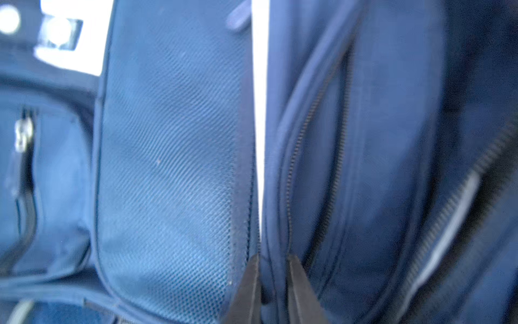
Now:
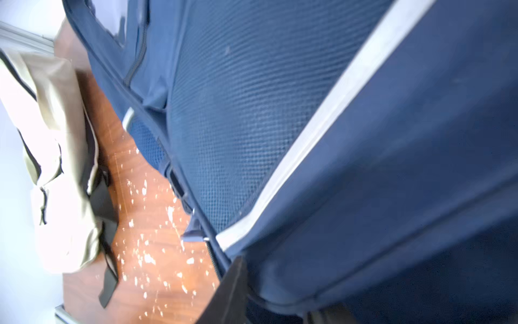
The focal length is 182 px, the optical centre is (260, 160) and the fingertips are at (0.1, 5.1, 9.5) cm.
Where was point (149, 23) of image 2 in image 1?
[34, 185]
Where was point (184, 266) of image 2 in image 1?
out of view
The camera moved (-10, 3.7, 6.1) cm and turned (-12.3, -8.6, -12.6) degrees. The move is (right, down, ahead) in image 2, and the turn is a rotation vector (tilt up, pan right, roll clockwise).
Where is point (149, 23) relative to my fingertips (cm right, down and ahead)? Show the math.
In image 1: (34, 185)
Lens distortion: small, but non-square pixels can throw off triangulation
Depth by eye ~ 15.6 cm
Right of the camera ~ -9.6 cm
Down from the camera ~ -11.1 cm
Offset = (right, down, depth) - fingertips = (-9.6, -11.1, 15.6) - (0.1, 5.1, 9.5) = (-9.7, -16.2, 6.1) cm
If I closed now, would that point be between the fingertips? no
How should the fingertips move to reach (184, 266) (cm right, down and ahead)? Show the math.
In image 1: out of view, so can't triangulate
Depth by eye ~ 24.0 cm
Right of the camera ~ -10.1 cm
Down from the camera ~ 13.0 cm
Offset = (right, down, depth) - fingertips = (-10.1, 13.0, 24.0) - (0.1, 5.1, 9.5) = (-10.2, 7.9, 14.5) cm
If I closed now, would that point be between the fingertips? no
